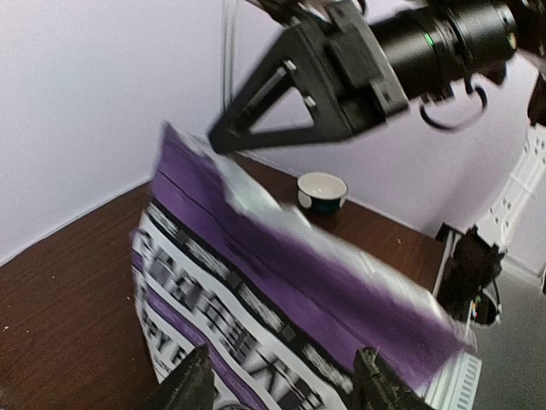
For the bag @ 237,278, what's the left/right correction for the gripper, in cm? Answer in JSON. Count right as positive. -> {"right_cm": -3.0}
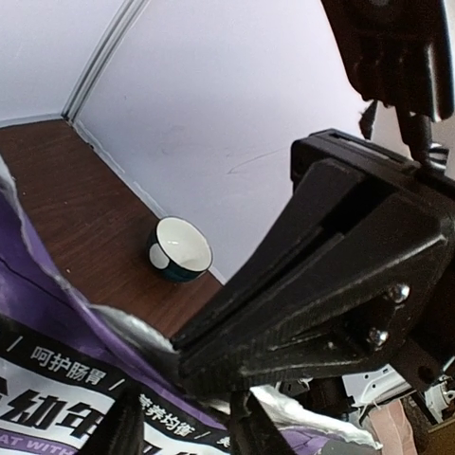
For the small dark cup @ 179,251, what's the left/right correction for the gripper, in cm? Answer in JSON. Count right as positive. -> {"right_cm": -1.0}
